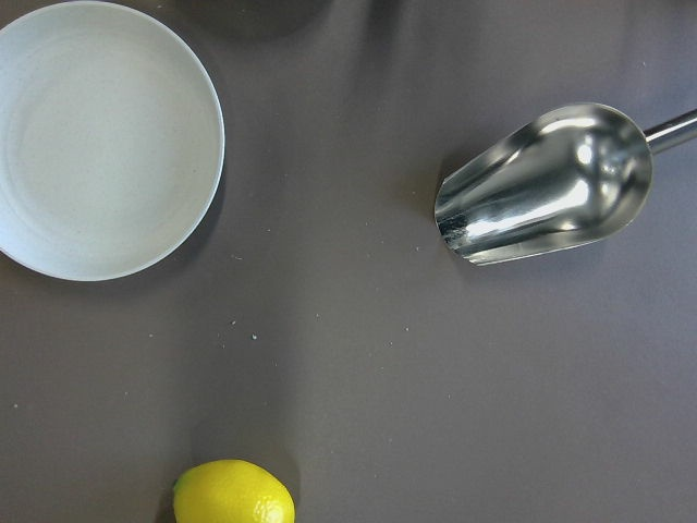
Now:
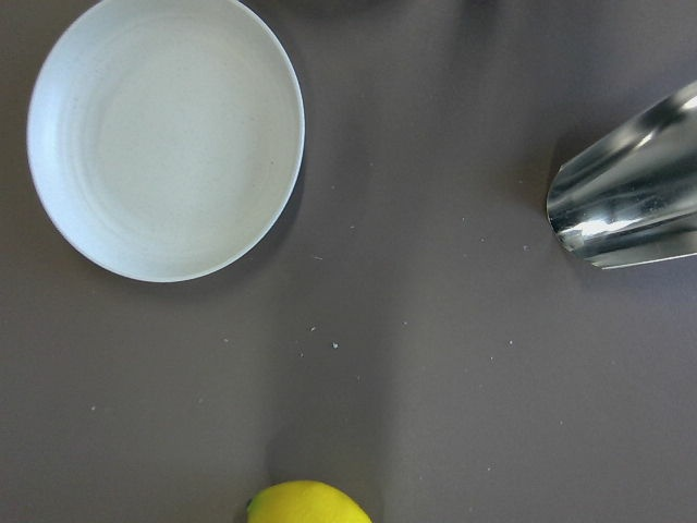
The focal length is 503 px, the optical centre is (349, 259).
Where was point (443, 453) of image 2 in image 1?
[351, 428]
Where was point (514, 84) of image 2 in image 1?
[408, 108]
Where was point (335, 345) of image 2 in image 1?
[255, 337]
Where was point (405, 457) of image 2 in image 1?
[318, 433]
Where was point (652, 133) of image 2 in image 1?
[518, 151]
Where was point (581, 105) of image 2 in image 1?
[462, 128]
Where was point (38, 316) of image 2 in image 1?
out of view
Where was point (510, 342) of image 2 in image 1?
[406, 329]
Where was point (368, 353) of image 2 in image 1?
[284, 342]
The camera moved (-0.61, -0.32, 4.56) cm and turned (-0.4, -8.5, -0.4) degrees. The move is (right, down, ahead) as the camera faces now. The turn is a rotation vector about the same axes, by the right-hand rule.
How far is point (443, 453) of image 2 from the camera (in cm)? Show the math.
Match in image 1: (351, 428)
Lens distortion: small
Without the rotation = (351, 428) rotated by (0.4, 8.5, 0.4) degrees = (425, 426)
Shift in y = 426 - 453 = -27 px
Pixels from centre = 426 - 259 = 167 px
Depth = (focal length · move down - pixels from centre · move ahead) / shift = (503 · (-0.32) - 167 · 4.56) / (-27) = (-160.96 - 761.52) / (-27) = -922.48 / (-27) = 34.2 cm
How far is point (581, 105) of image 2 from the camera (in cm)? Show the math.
Match in image 1: (462, 128)
Lens distortion: small
Without the rotation = (462, 128) rotated by (0.4, 8.5, 0.4) degrees = (545, 119)
Shift in x = 545 - 581 = -36 px
Pixels from centre = 545 - 349 = 196 px
Depth = (focal length · move right - pixels from centre · move ahead) / shift = (503 · (-0.61) - 196 · 4.56) / (-36) = (-306.83 - 893.76) / (-36) = -1200.59 / (-36) = 33.3 cm
